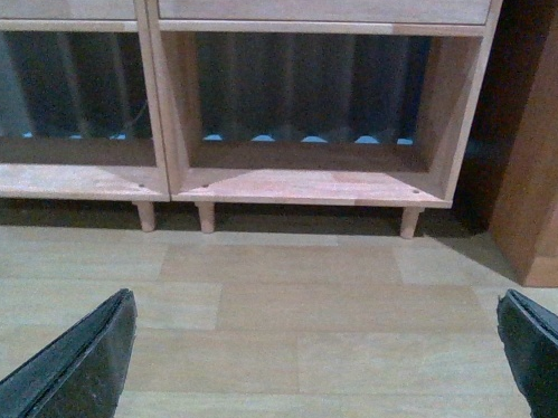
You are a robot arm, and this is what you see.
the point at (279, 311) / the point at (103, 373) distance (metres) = 0.755
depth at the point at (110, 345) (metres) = 0.087
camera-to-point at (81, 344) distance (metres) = 0.079
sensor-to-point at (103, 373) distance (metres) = 0.085
